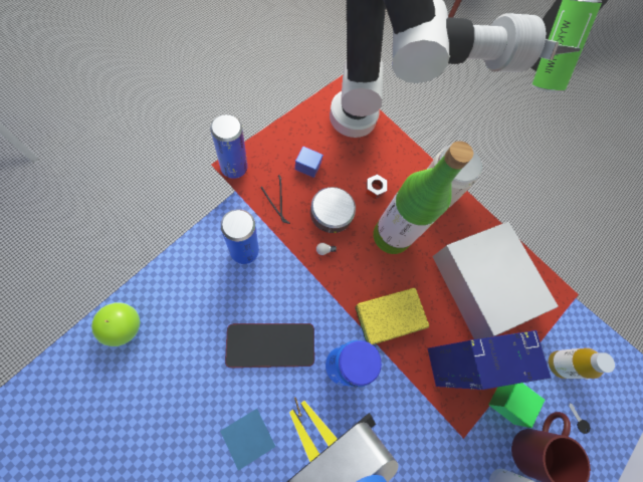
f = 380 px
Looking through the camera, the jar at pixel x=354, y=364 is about 52.2 cm away.
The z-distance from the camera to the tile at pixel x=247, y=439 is 60.6 cm.
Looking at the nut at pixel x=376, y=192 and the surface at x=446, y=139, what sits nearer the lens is the nut at pixel x=376, y=192.
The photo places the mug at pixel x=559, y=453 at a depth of 63.4 cm.
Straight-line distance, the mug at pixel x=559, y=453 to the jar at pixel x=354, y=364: 41.0 cm.
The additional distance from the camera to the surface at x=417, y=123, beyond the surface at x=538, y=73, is 118.2 cm.
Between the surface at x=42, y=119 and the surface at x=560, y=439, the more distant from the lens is the surface at x=42, y=119.
